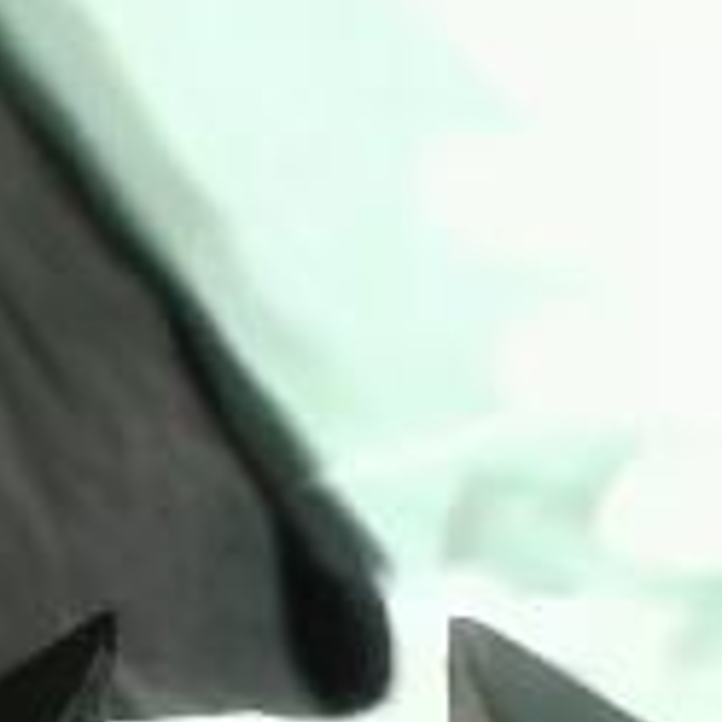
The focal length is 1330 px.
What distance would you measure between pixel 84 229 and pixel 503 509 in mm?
72

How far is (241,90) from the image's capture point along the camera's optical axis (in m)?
0.162

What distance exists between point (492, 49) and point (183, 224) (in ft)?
0.189

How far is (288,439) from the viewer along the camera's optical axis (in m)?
0.195

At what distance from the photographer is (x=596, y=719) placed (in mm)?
155

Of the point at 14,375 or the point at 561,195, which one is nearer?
the point at 561,195

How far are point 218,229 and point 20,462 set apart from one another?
0.090m

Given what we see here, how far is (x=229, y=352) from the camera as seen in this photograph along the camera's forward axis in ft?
0.627

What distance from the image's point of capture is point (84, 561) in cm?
25.2

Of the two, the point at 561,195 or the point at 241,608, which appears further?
the point at 241,608

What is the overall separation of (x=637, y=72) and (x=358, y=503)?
0.084 metres

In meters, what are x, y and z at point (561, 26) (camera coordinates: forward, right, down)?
(0.134, 0.020, -0.033)

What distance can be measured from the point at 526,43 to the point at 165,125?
0.179 ft

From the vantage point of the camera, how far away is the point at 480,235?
15.4 centimetres

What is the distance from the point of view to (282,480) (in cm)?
20.2

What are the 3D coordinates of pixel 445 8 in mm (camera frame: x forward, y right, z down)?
(140, 9, -36)

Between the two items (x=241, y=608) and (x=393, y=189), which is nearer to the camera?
(x=393, y=189)

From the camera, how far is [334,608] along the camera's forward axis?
0.213m

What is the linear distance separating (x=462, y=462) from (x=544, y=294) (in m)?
0.032

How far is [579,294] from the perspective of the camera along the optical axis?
0.151m

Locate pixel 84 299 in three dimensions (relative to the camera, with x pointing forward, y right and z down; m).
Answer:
(0.203, -0.042, -0.009)
